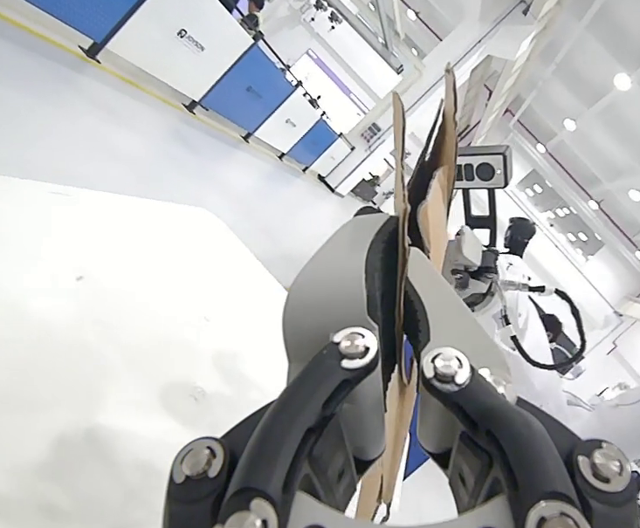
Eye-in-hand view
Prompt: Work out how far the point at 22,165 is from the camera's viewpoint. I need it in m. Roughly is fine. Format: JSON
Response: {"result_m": 1.8}

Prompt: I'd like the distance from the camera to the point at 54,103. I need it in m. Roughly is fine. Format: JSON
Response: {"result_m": 2.4}

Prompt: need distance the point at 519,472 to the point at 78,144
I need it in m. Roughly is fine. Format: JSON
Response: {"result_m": 2.6}

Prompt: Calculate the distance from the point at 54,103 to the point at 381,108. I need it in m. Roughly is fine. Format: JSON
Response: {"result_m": 5.2}

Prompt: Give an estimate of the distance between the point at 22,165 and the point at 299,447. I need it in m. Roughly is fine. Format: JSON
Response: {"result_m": 2.2}

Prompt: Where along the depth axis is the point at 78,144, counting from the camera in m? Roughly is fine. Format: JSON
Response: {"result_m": 2.3}

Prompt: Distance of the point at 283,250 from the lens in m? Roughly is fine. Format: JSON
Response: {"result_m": 3.6}

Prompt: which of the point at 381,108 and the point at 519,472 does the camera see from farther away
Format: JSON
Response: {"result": "point at 381,108"}

